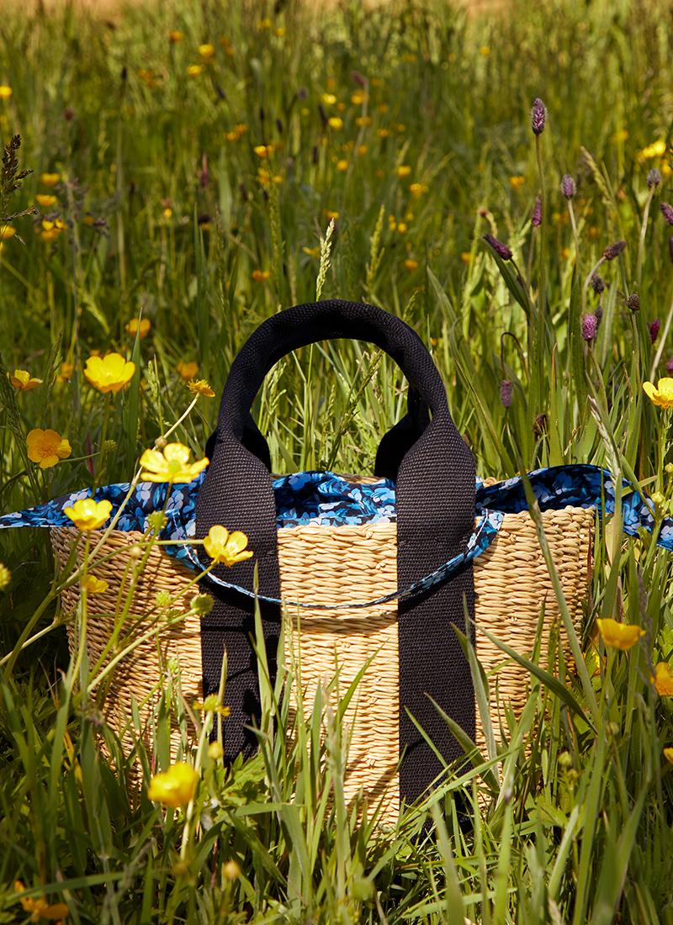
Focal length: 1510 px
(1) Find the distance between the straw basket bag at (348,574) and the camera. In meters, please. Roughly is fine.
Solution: 0.74m.
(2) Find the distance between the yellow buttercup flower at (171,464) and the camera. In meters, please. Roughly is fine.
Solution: 0.68m.
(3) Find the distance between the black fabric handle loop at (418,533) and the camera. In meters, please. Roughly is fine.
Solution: 0.74m.
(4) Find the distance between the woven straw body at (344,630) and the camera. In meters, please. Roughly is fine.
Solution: 0.75m.
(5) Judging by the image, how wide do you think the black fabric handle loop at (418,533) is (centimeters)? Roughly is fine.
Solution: 14cm.
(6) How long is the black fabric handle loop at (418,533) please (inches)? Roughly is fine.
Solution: 10in.
